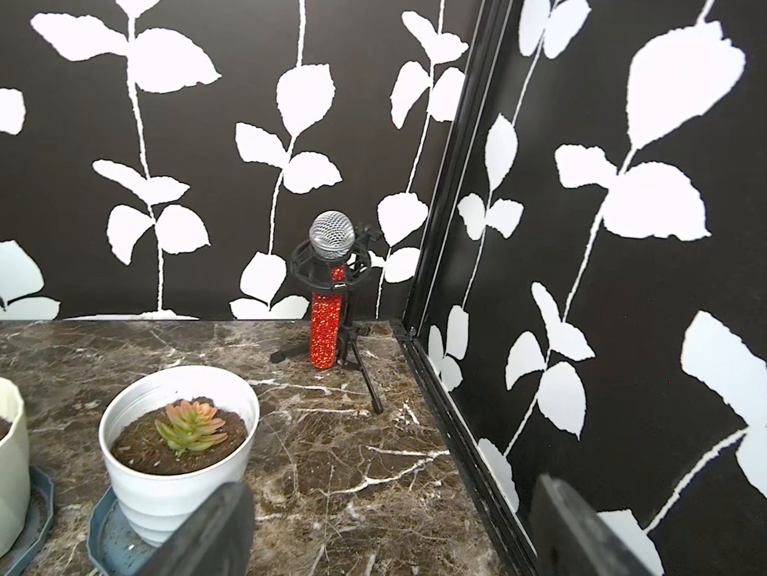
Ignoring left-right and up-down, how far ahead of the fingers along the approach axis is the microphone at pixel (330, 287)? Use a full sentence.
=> The approach depth from the fingertips to the microphone at pixel (330, 287) is about 33.7 cm.
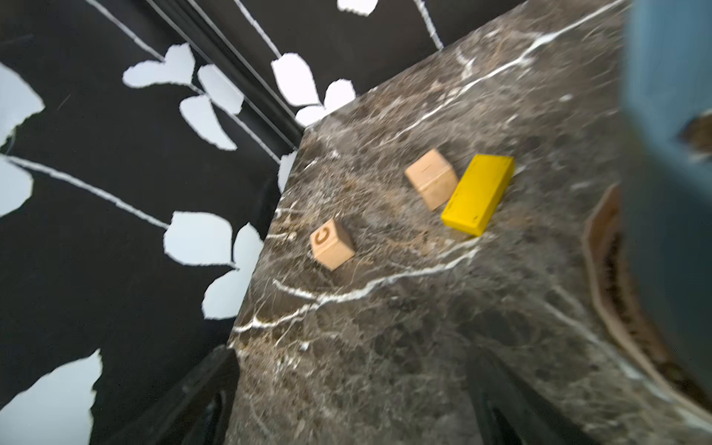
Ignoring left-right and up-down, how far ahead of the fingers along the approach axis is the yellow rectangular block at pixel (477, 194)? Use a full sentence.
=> The approach depth from the fingertips to the yellow rectangular block at pixel (477, 194) is about 10.7 cm.
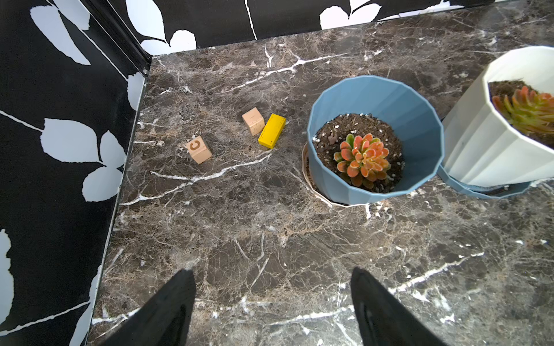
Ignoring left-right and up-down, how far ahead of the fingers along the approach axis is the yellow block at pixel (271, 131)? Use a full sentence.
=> The approach depth from the fingertips to the yellow block at pixel (271, 131) is about 27.6 cm.
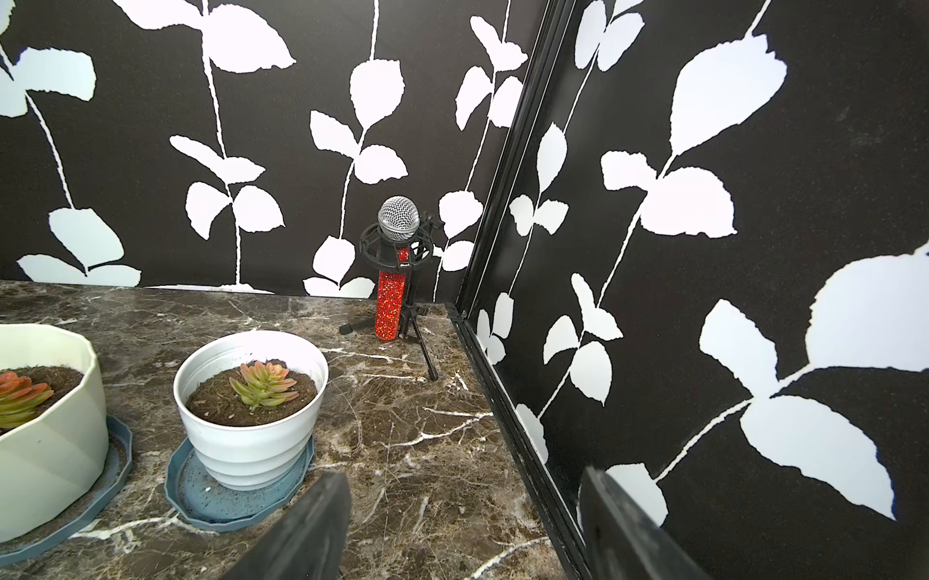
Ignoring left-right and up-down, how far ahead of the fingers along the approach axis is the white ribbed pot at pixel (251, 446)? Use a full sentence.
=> The approach depth from the fingertips to the white ribbed pot at pixel (251, 446) is about 14.0 cm.
